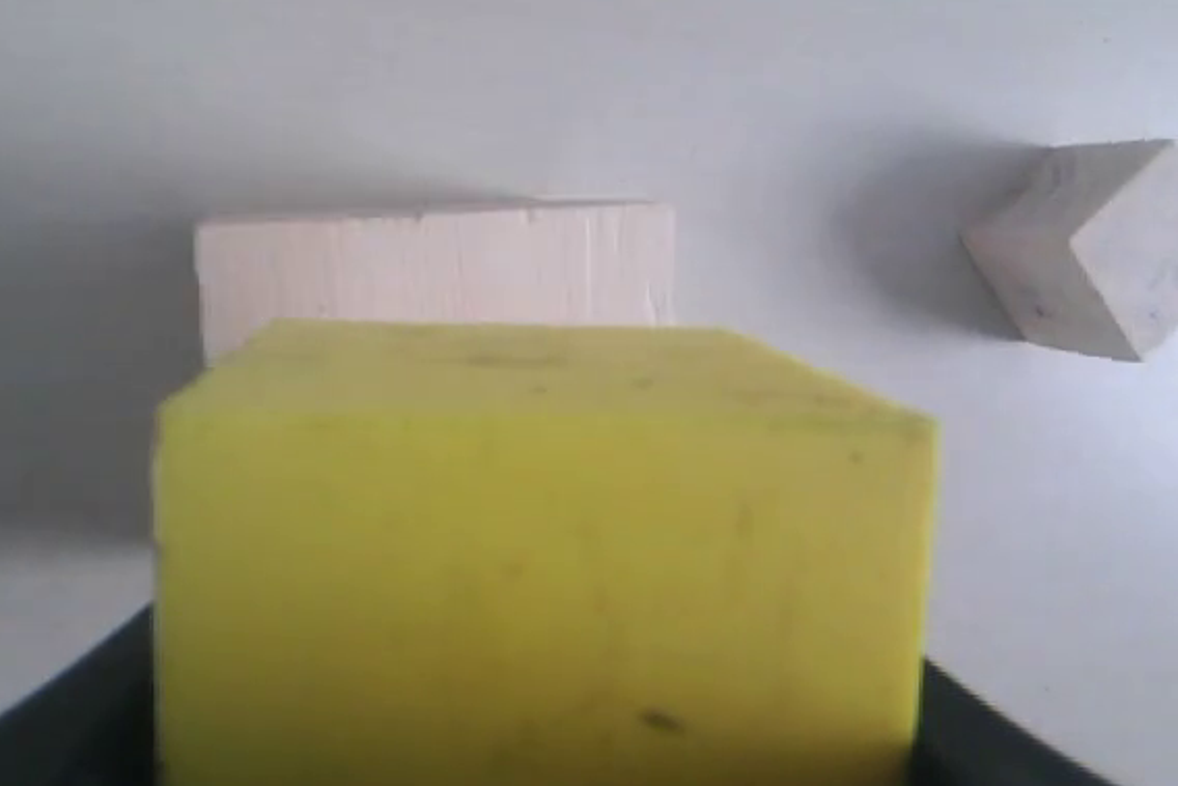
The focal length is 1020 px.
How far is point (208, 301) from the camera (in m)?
0.156
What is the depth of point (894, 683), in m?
0.076
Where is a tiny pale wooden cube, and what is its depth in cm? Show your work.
Position in the image: (1079, 256)
Opposite edges: (1070, 148), (1070, 349)
Apparent size = 349 - 148 = 201 px
Physical size ≈ 5.3 cm
Distance from the camera = focal length * physical size / apparent size = 1020 * 5.3 / 201 = 26.9 cm
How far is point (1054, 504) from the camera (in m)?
0.302
